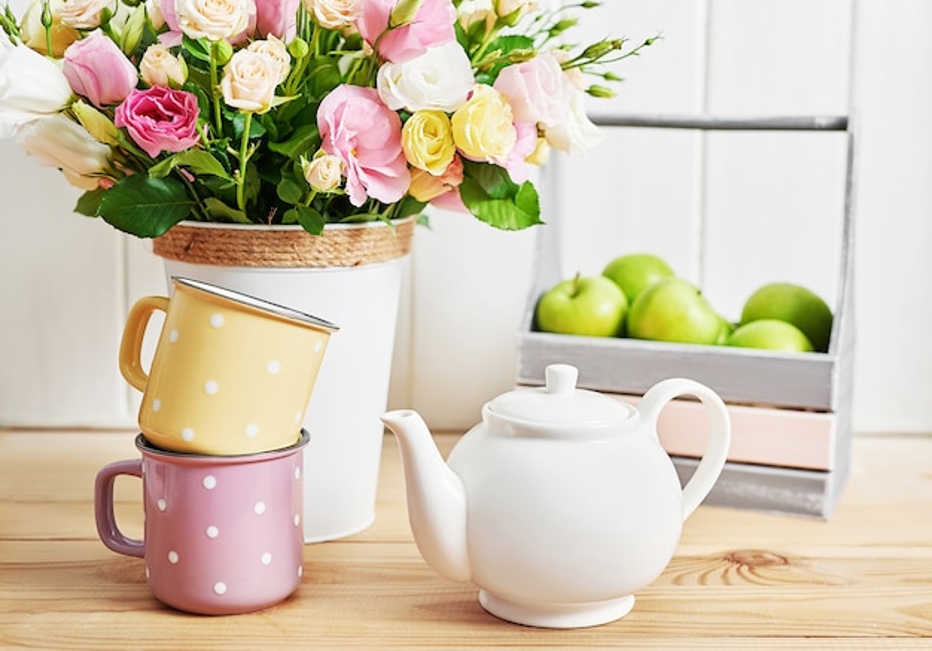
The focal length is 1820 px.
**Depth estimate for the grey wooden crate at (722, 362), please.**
Approximately 4.7 ft

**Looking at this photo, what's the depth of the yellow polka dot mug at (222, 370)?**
Approximately 3.9 ft

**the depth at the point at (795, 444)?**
Approximately 4.7 ft

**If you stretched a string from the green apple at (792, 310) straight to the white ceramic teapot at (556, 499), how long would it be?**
Approximately 1.5 ft

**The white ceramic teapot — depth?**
Approximately 3.8 ft

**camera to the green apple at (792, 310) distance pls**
Approximately 5.0 ft

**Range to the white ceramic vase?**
Approximately 4.4 ft

